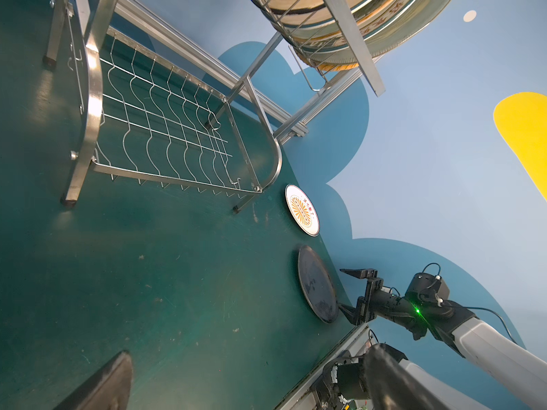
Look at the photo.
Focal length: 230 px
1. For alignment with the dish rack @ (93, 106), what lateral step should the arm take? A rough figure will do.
14 centimeters to the left.
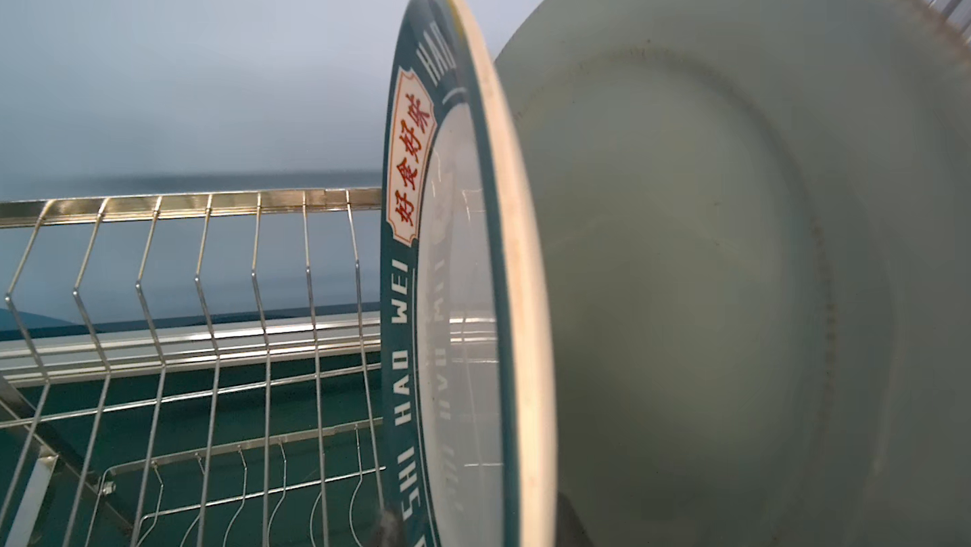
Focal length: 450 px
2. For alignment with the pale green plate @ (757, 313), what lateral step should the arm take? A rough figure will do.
6 centimeters to the right.
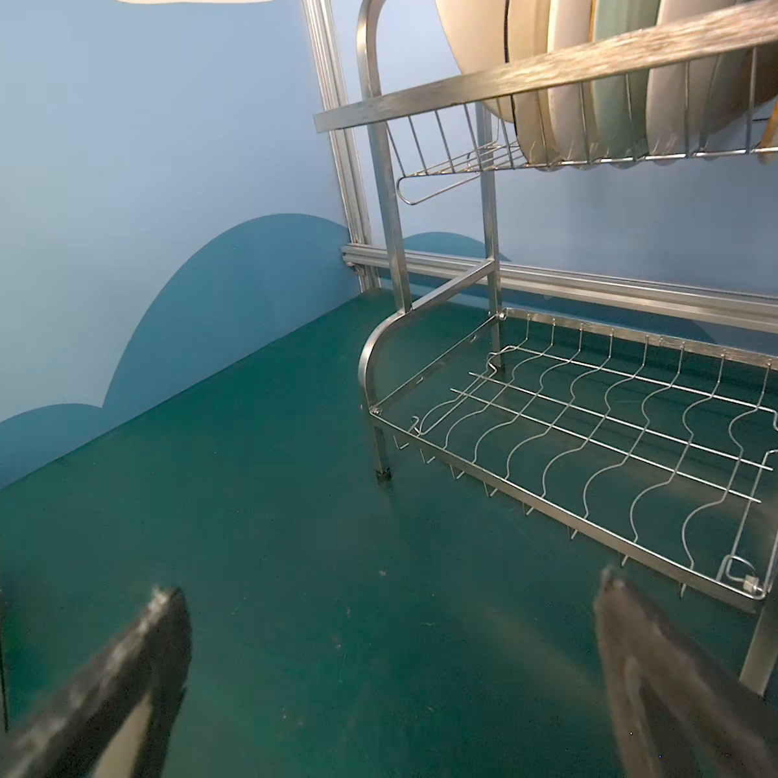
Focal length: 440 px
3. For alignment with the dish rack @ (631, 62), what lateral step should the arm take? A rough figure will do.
10 centimeters to the right.
